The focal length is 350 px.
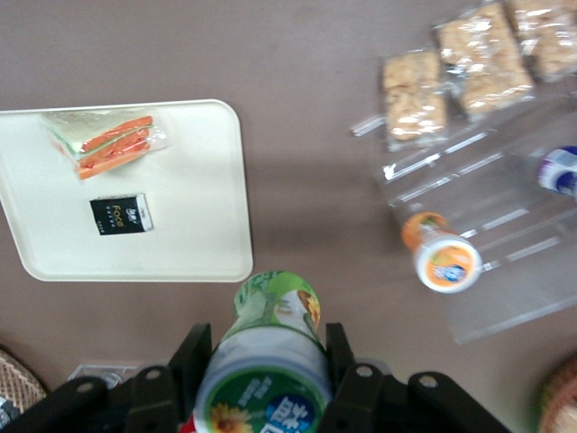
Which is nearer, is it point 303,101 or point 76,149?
point 76,149

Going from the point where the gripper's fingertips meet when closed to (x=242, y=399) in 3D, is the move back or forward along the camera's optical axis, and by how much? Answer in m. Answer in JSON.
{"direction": "back", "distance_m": 0.029}

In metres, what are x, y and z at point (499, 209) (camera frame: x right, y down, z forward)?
(0.280, -0.010, 0.466)

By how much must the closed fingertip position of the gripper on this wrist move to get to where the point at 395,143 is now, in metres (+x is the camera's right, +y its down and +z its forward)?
(0.128, -0.138, 0.245)

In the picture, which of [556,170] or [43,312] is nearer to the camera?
[556,170]

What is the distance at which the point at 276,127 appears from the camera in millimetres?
459

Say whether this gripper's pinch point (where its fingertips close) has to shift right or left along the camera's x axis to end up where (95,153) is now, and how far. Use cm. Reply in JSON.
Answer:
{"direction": "left", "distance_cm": 22.0}

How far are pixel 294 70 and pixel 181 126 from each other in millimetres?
167

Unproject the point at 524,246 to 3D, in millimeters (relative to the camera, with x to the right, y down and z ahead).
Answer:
(324, 41, 481)

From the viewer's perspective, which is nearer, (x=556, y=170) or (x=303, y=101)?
(x=556, y=170)

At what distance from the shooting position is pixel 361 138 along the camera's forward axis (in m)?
0.45

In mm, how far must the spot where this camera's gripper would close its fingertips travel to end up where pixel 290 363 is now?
31

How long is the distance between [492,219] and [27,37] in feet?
2.18

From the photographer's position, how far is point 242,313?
0.536 ft

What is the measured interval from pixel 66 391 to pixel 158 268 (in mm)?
473

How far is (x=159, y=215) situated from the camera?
0.51 meters

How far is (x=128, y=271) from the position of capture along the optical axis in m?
0.55

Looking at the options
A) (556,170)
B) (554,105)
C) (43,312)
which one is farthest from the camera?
(43,312)

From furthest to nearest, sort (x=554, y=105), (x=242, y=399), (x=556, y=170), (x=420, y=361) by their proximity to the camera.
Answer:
(x=420, y=361) → (x=554, y=105) → (x=556, y=170) → (x=242, y=399)

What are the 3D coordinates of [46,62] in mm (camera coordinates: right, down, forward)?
(-327, -205, 457)

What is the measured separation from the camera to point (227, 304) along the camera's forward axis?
0.56 metres

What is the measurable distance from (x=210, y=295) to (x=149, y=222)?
14.9cm

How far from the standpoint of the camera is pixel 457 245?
31.1cm

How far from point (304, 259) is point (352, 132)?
19.6 cm

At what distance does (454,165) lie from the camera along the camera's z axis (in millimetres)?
452

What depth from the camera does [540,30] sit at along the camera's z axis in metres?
0.36

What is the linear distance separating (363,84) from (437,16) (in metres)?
0.11
